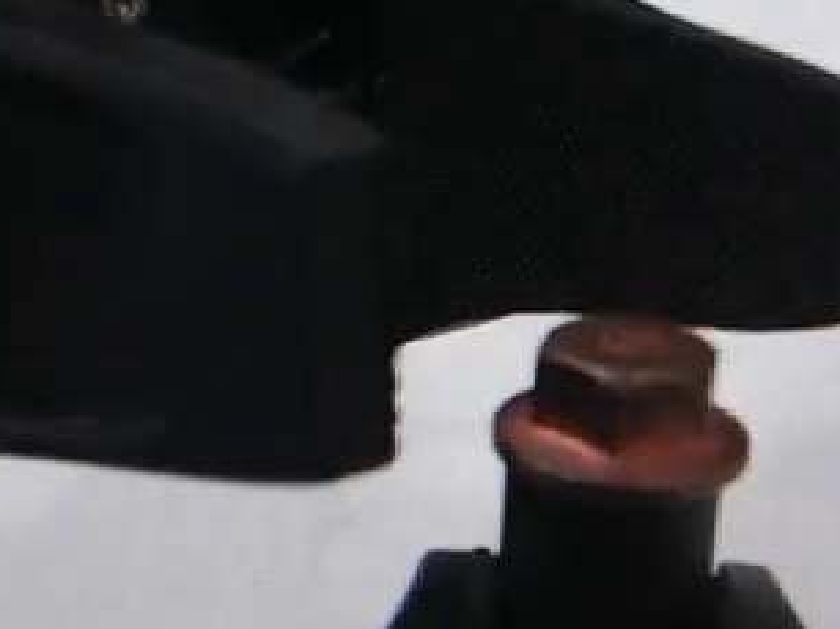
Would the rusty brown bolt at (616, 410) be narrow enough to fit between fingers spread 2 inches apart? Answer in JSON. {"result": true}
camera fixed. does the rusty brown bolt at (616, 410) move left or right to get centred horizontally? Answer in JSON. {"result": "left"}
